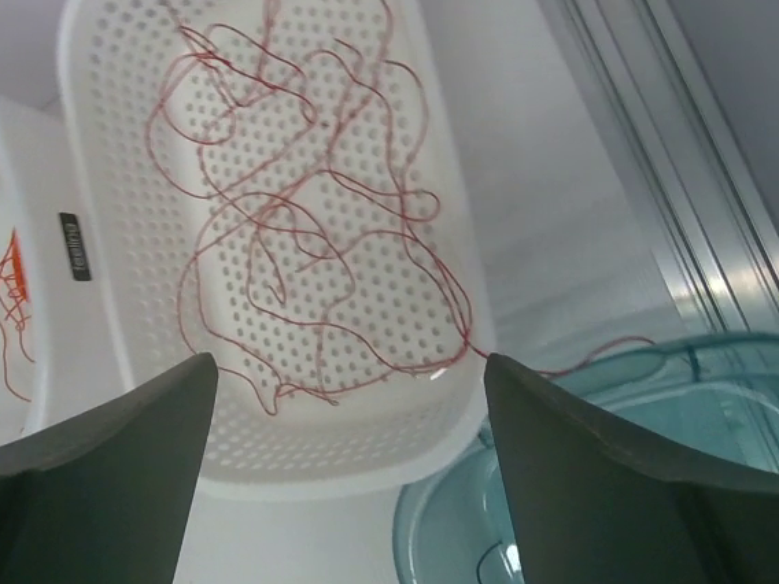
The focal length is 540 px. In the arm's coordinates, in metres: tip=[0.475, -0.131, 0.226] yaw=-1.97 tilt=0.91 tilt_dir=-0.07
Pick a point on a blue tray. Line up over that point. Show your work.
Blue tray: pixel (720, 403)
Going straight down, the gripper lands at: (474, 324)
Offset right in the picture ≈ 0.135 m
Offset up in the picture ≈ -0.042 m
Picture right, in the arm's axes = (cos(yaw), sin(yaw)) = (cos(-1.97), sin(-1.97)) = (-0.389, -0.921)
Picture up, in the arm's axes = (-sin(yaw), cos(yaw)) = (0.921, -0.389)
Move = offset right * picture right + offset up * picture up = 0.135 * (-0.389, -0.921) + (-0.042) * (0.921, -0.389) = (-0.091, -0.108) m
Goal = tip + move = (0.475, -0.131) + (-0.091, -0.108) = (0.384, -0.239) m
Distance to move = sqrt((-0.091)^2 + (-0.108)^2) = 0.141 m
Lined up to begin with (within 0.02 m)? 0.141 >= 0.02, so no
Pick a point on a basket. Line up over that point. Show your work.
Basket: pixel (274, 211)
Going straight down, the gripper lands at: (474, 324)
Offset right in the picture ≈ -0.144 m
Offset up in the picture ≈ 0.078 m
Picture right, in the arm's axes = (cos(yaw), sin(yaw)) = (cos(-1.97), sin(-1.97)) = (-0.389, -0.921)
Picture up, in the arm's axes = (-sin(yaw), cos(yaw)) = (0.921, -0.389)
Move = offset right * picture right + offset up * picture up = -0.144 * (-0.389, -0.921) + 0.078 * (0.921, -0.389) = (0.128, 0.102) m
Goal = tip + move = (0.475, -0.131) + (0.128, 0.102) = (0.603, -0.029) m
Distance to move = sqrt(0.128^2 + 0.102^2) = 0.164 m
Lined up to begin with (within 0.02 m)? 0.164 >= 0.02, so no
